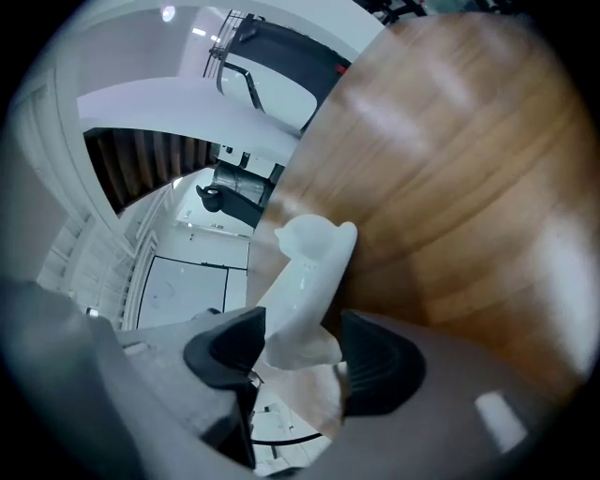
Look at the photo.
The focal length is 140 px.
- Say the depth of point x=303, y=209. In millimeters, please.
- 250 mm
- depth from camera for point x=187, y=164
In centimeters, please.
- 196.1 cm
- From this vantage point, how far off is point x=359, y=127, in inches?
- 6.0 in
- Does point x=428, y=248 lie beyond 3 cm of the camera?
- yes
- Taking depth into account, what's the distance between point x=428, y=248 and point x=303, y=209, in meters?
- 0.201 m
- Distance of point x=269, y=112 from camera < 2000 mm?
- yes
